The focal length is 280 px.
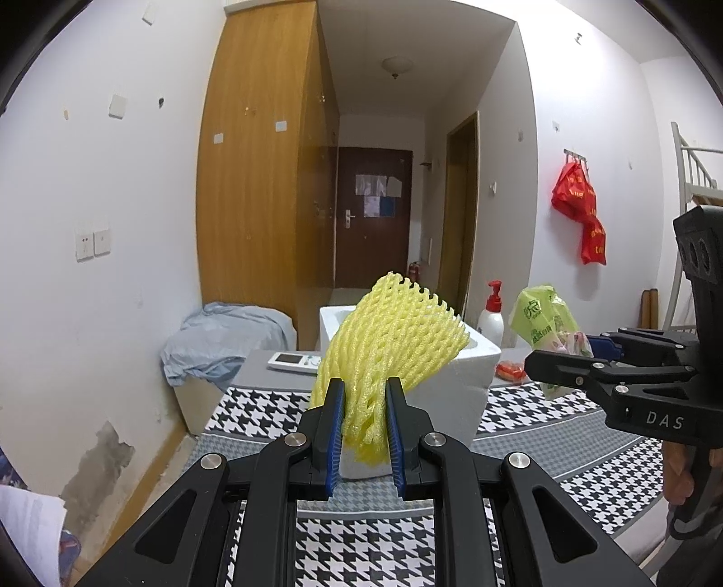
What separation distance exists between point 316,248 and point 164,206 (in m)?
1.246

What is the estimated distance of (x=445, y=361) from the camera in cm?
14.0

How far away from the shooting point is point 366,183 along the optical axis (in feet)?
11.689

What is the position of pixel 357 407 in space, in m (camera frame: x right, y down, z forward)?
(-0.003, 0.040, 0.114)

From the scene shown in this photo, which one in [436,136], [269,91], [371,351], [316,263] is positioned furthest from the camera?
[436,136]

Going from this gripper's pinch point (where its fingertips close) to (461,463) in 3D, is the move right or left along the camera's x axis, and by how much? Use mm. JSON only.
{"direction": "right", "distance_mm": 28}

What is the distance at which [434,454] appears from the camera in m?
0.072

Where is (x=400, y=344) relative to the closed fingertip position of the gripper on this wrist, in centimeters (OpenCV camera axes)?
(1.9, -1.9, 0.7)

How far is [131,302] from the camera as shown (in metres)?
0.826

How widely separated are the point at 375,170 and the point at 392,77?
1510 mm

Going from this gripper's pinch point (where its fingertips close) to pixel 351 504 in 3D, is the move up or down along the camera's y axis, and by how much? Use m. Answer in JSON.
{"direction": "down", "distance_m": 0.177}

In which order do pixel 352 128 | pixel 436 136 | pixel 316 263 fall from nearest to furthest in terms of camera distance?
pixel 316 263 → pixel 436 136 → pixel 352 128

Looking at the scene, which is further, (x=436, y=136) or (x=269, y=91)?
(x=436, y=136)

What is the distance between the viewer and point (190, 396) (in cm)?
104.9

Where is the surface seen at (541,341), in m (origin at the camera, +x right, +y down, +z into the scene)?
(0.112, 0.017, 0.149)

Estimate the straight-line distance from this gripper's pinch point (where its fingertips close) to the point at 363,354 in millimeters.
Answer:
16

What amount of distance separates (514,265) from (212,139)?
1.892 m

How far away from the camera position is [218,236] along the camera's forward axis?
132.4cm

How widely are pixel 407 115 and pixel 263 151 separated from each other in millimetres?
3021

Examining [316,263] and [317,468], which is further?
[316,263]

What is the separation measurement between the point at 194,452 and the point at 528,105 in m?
1.979

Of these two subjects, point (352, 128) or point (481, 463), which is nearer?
point (481, 463)

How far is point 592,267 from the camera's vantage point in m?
1.308

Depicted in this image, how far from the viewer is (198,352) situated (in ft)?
3.391

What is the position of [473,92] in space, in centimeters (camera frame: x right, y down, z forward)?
(94.3, -189.6, 167.6)

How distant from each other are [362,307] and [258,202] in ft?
4.477

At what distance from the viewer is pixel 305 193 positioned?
1.509 m
